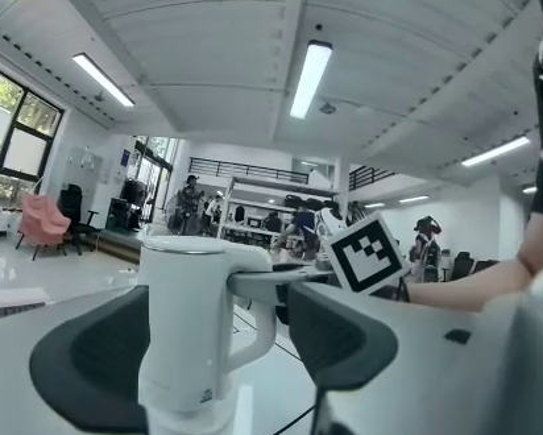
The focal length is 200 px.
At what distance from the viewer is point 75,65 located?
141.5 cm

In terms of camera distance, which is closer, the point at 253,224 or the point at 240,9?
the point at 240,9

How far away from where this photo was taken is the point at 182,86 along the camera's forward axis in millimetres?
2233

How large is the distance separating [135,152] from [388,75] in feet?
17.107

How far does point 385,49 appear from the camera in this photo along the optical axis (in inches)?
57.84

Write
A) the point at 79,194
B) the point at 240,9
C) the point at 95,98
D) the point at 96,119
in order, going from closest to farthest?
the point at 240,9 → the point at 95,98 → the point at 79,194 → the point at 96,119

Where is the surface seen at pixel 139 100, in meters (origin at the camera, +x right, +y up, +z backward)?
(-2.183, 1.997, -2.530)

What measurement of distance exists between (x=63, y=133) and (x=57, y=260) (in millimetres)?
2336

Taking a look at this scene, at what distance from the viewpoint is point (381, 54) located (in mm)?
1542

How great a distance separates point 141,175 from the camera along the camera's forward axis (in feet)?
13.744

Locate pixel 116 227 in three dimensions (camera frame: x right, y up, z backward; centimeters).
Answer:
(-347.9, -31.9, -367.2)

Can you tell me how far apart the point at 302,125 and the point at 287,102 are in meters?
0.710

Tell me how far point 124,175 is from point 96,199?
3.963 ft

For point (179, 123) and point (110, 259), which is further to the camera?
point (179, 123)

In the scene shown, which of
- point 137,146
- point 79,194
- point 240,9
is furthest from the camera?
point 137,146

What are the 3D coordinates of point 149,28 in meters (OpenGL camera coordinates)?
(-1.110, 1.905, -1.208)

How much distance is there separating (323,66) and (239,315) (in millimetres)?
1892

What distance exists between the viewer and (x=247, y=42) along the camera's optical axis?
1544mm

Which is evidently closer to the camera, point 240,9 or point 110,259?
point 240,9

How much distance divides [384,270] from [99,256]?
11.953 ft

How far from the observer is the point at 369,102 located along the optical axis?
2.339m

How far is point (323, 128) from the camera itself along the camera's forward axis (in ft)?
10.571

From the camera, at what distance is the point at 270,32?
4.646ft
